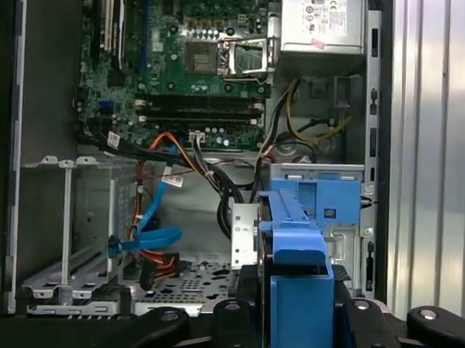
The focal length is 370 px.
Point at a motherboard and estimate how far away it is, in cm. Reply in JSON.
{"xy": [177, 52], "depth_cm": 48.4}
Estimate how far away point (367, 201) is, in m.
0.335
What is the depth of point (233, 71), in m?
0.478
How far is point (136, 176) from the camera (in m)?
0.420
